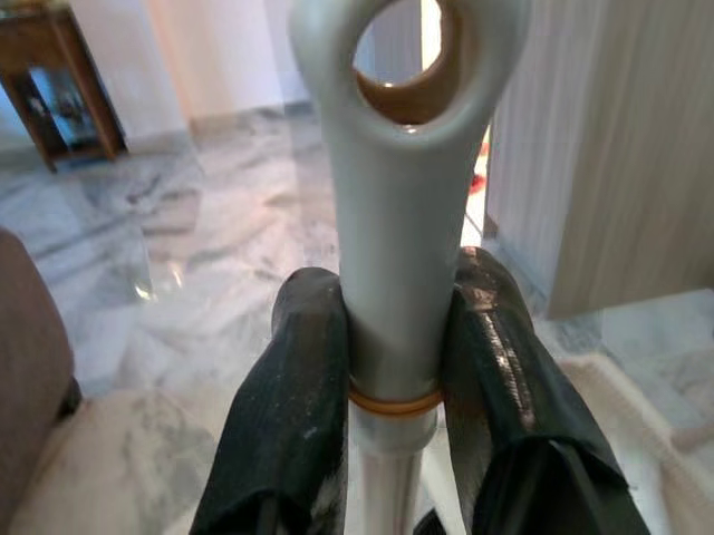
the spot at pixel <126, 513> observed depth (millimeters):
826
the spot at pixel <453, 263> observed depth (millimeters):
78
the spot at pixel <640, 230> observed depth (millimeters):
966
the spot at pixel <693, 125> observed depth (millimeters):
845
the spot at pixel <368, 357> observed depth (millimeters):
85
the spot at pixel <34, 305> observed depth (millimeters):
859
